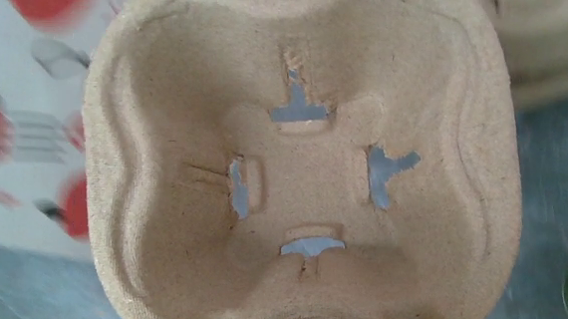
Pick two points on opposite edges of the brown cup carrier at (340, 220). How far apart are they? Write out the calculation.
Actual size ≈ 10.3 cm
Endpoints: (90, 220), (519, 220)
Apparent size = 519 - 90 = 429 px
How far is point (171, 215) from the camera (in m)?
0.104
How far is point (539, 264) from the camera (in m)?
0.244
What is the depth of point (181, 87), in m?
0.111
